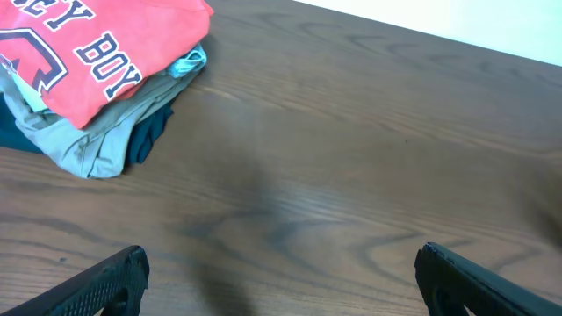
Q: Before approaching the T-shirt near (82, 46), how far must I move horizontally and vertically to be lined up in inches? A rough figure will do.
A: Left by 8 in; up by 2 in.
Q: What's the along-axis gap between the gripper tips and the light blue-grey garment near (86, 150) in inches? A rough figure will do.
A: ~9 in.
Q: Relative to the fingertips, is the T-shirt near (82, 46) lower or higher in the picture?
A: Higher.
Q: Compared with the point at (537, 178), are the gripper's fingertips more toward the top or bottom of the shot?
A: Bottom.
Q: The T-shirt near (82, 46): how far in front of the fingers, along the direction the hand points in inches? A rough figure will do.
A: ~10 in.
